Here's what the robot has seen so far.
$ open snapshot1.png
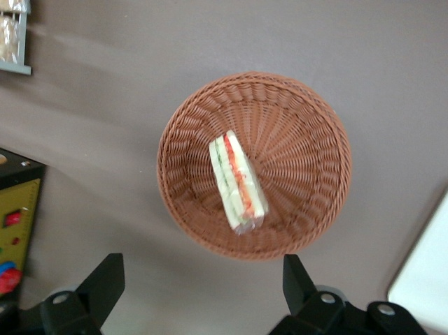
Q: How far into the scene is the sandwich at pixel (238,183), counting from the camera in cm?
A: 37.2
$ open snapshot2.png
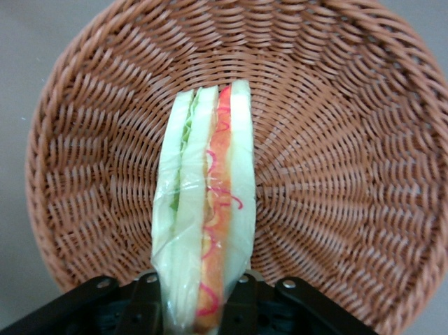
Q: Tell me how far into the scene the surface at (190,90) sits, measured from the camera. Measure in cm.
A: 20.6
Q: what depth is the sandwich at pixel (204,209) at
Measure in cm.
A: 13.7
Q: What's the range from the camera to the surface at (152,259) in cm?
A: 13.1
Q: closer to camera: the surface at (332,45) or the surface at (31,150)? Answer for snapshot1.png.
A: surface at (332,45)
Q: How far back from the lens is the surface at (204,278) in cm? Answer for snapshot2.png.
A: 12.0
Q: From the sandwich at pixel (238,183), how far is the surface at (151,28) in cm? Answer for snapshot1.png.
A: 28.5
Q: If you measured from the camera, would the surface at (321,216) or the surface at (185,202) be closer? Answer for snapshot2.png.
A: surface at (185,202)
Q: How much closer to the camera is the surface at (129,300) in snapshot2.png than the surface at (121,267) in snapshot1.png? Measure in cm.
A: 3.3
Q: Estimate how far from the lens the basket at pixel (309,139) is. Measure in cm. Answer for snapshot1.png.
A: 43.5
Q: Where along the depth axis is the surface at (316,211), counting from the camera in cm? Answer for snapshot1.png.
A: 43.3
